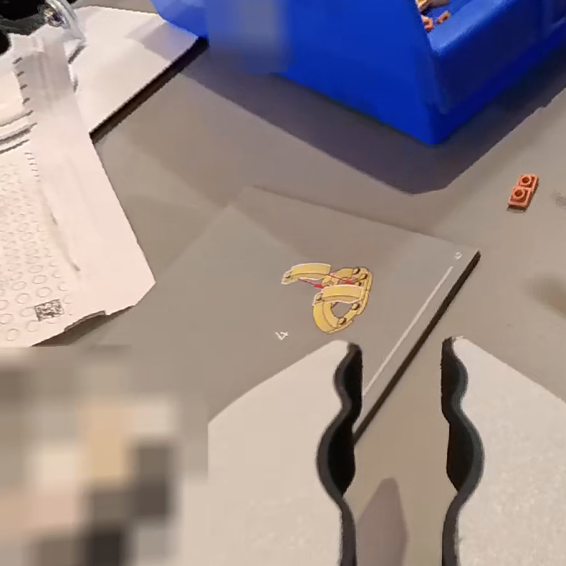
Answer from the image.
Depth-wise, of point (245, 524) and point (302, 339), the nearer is point (245, 524).
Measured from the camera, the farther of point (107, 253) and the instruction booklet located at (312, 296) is point (107, 253).
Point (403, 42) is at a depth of 23.7 cm.
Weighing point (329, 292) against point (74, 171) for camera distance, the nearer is point (329, 292).
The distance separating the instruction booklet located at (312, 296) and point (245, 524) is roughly 16.2 cm.
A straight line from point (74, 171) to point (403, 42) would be 18.5 cm long.
